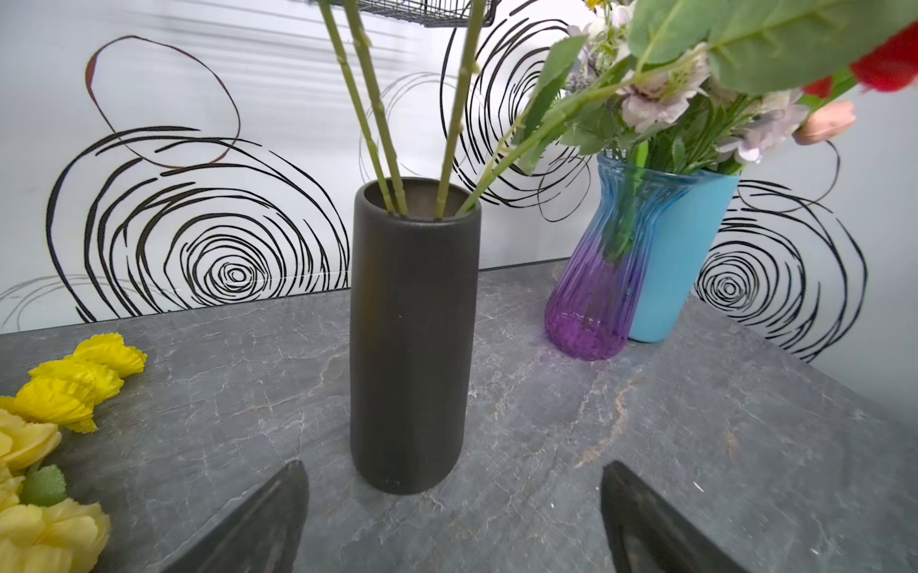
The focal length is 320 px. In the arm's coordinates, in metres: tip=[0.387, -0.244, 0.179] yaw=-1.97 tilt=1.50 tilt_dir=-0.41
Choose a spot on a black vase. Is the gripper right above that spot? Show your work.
Black vase: pixel (412, 337)
Going straight down, the gripper lands: below the picture
Error right in the picture ≈ -0.020 m
Error up in the picture ≈ 0.084 m
Picture right, in the arm's axes = (cos(yaw), sin(yaw)) = (cos(-1.97), sin(-1.97)) = (-0.389, -0.921)
Picture up, in the arm's axes = (-sin(yaw), cos(yaw)) = (0.921, -0.389)
Move = error right × picture right + error up × picture up = -0.020 × (-0.389, -0.921) + 0.084 × (0.921, -0.389) = (0.085, -0.014) m
New position = tip + move = (0.387, -0.244) + (0.085, -0.014) = (0.472, -0.258) m
Length of the move = √(0.085² + (-0.014)²) = 0.086 m
Lined up (within 0.02 m)? 0.086 ≥ 0.02, so no
